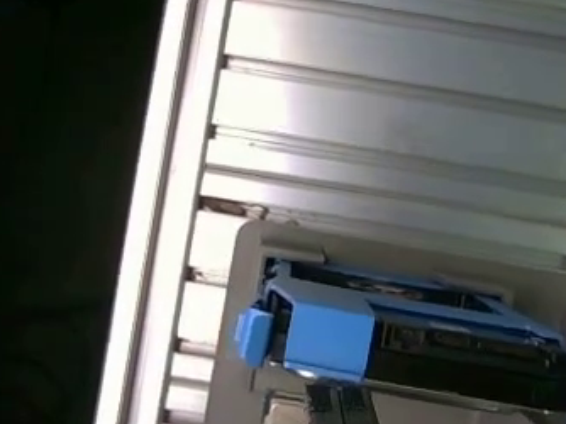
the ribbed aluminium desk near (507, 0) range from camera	14.4 inches
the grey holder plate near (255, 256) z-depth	14.2 inches
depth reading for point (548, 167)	14.5 inches
